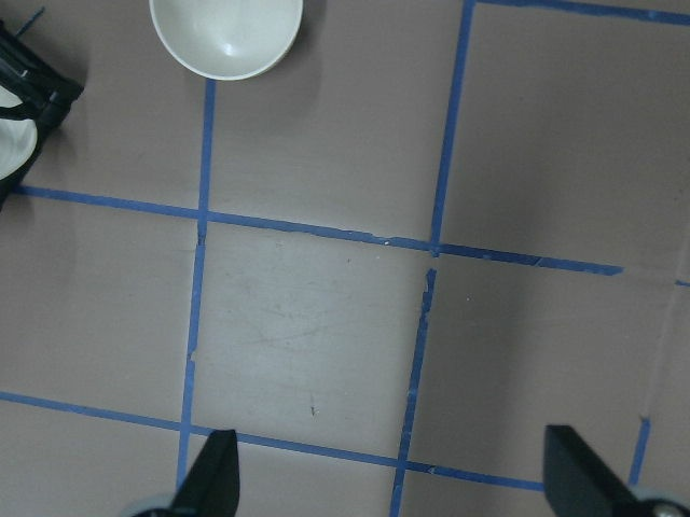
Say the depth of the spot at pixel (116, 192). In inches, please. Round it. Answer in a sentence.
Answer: The distance between the lens and the spot at pixel (116, 192) is 20 in.
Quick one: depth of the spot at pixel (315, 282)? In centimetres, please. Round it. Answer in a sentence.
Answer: The estimated depth of the spot at pixel (315, 282) from the camera is 52 cm.
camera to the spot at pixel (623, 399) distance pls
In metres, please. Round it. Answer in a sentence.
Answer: From the viewpoint of this photo, the spot at pixel (623, 399) is 0.51 m away.
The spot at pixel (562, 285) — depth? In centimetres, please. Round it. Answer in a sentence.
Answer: The spot at pixel (562, 285) appears at a camera distance of 50 cm.
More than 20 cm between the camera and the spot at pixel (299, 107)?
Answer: yes
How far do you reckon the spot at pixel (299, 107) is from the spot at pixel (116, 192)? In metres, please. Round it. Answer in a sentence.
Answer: The real-world distance between the spot at pixel (299, 107) and the spot at pixel (116, 192) is approximately 0.21 m.
